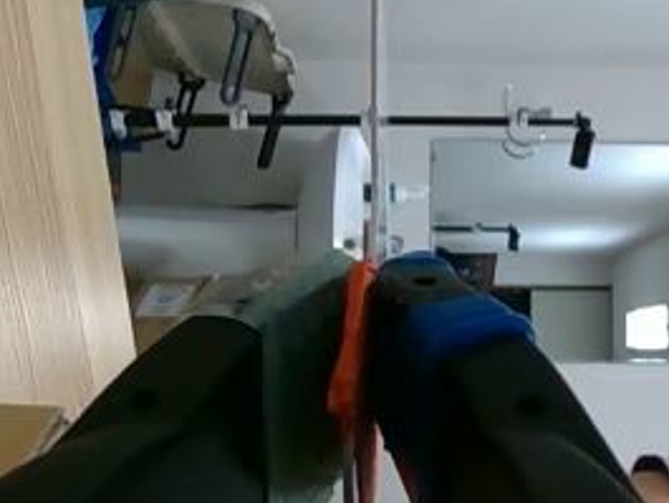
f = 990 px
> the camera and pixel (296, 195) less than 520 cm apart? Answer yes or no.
Yes.
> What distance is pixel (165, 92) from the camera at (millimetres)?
Somewhere near 2349 mm.
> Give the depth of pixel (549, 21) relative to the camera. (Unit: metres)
Around 2.272 m.
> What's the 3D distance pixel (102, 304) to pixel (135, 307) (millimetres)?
Straight line: 1693 mm.
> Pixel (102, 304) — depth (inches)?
Looks like 21.9 in.
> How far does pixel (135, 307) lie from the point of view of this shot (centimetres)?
Around 222.0 cm.
